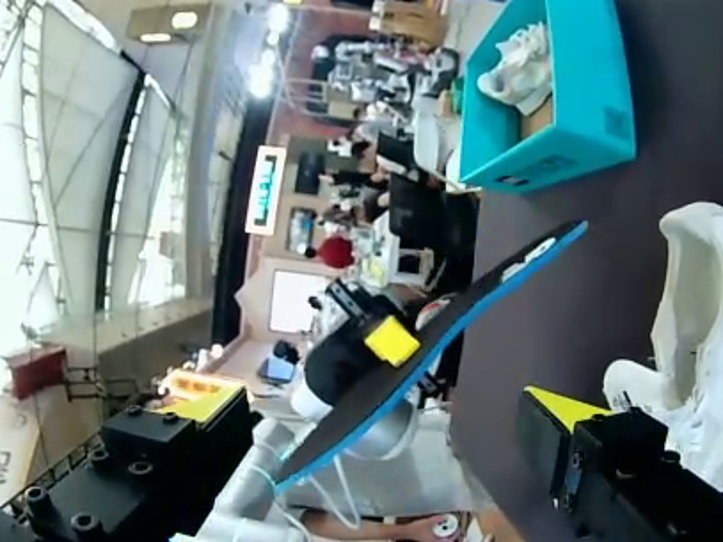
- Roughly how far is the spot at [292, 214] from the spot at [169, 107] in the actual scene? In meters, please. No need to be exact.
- 3.2 m.
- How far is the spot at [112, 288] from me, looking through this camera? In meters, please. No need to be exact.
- 5.4 m.
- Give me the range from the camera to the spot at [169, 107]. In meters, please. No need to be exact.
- 5.7 m.
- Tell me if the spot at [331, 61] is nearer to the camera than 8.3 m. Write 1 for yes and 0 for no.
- 1
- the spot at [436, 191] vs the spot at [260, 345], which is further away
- The spot at [260, 345].
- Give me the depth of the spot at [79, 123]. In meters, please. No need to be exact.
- 4.1 m.
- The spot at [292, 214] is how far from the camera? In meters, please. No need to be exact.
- 7.0 m.
